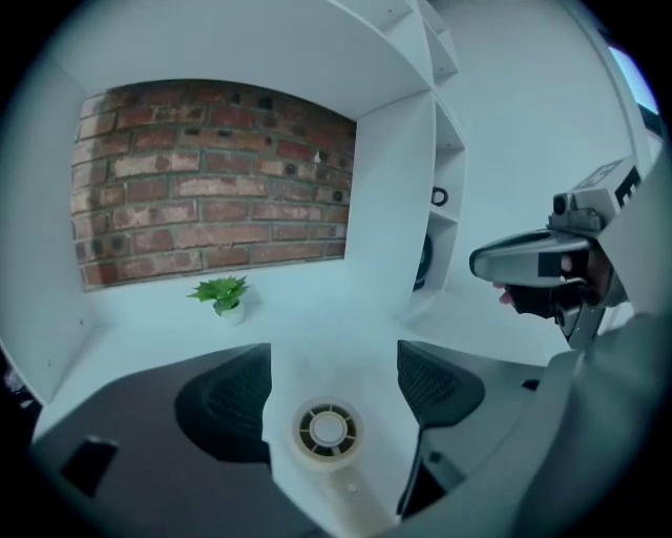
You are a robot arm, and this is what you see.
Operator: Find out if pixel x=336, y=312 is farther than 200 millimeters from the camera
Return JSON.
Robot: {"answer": true}
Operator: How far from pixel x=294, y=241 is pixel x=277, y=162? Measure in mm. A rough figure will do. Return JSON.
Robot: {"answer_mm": 237}
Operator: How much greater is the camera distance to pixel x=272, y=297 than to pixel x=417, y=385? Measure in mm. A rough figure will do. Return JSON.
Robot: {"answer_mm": 333}
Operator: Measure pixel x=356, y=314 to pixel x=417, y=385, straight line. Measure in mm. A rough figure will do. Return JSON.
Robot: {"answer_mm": 315}
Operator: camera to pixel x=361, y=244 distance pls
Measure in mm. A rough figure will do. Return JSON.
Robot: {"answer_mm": 438}
